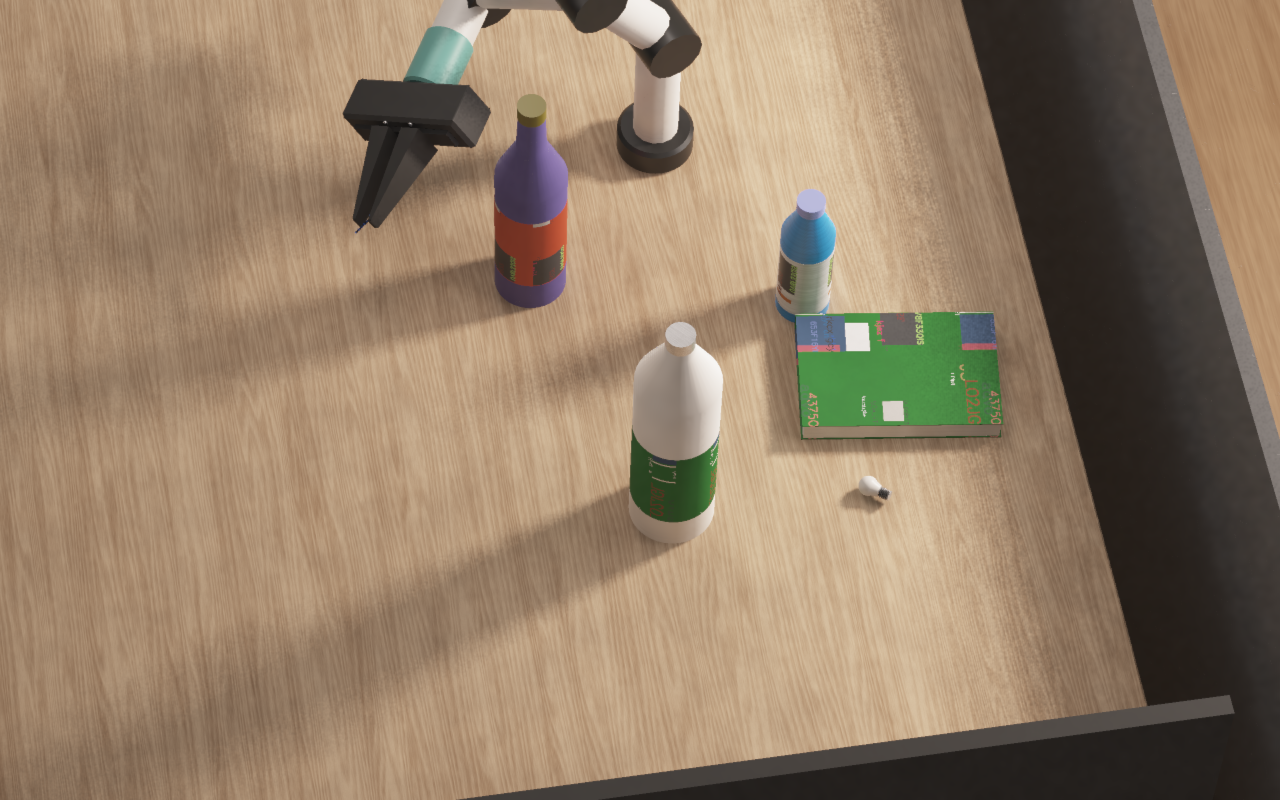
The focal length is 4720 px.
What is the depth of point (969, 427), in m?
4.895
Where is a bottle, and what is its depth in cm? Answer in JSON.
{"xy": [530, 213], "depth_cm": 484.6}
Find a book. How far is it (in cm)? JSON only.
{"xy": [898, 375], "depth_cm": 491.9}
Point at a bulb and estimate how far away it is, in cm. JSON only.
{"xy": [873, 488], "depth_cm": 485.0}
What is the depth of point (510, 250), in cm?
491.0
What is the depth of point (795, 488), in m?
4.867
